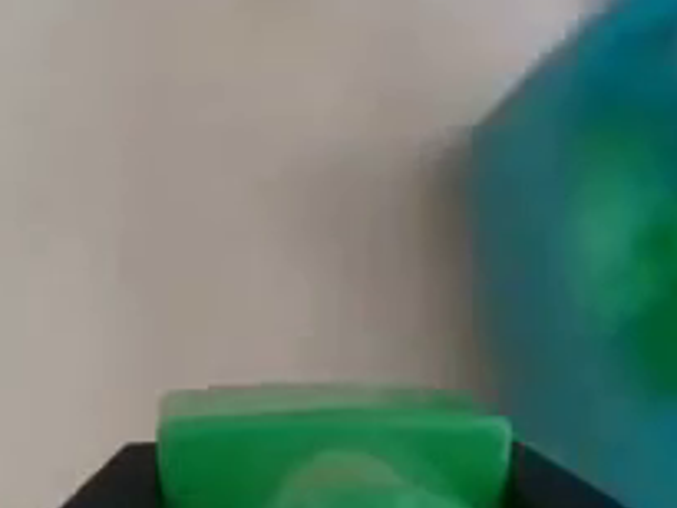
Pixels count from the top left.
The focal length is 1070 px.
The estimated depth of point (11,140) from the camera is 24.9 cm.
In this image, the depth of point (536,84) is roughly 33.1 cm.
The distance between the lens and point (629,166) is 35.5 cm.
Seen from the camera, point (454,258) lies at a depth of 33.7 cm.
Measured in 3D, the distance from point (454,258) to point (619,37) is 8.3 cm.
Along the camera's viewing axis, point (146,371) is 24.9 cm out.
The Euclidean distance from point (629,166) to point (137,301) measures 17.6 cm.
